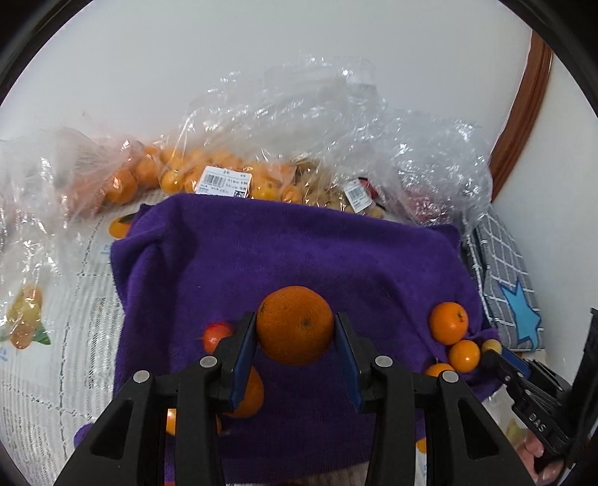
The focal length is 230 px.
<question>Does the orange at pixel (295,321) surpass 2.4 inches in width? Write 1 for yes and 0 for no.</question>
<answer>0</answer>
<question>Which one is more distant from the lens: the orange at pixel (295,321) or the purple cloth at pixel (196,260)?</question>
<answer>The purple cloth.</answer>
